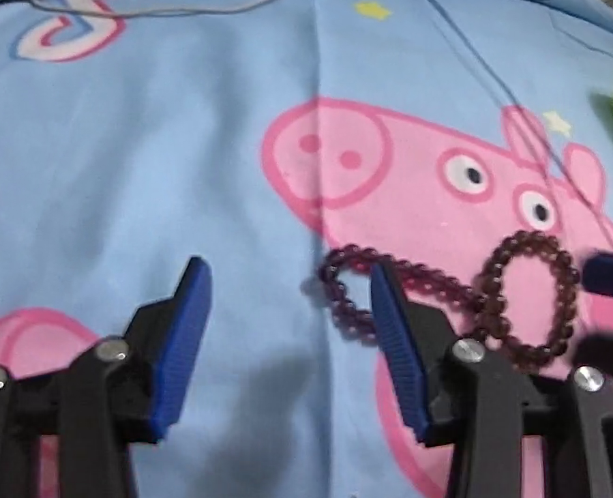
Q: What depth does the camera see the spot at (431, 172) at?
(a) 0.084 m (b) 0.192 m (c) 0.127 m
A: b
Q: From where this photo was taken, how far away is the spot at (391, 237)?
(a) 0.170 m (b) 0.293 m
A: a
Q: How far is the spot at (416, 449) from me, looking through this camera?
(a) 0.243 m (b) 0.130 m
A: b
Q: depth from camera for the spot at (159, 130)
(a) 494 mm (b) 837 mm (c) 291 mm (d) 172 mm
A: d
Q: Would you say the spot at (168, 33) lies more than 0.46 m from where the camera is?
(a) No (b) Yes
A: a
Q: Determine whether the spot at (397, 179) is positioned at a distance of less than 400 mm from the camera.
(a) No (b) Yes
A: b
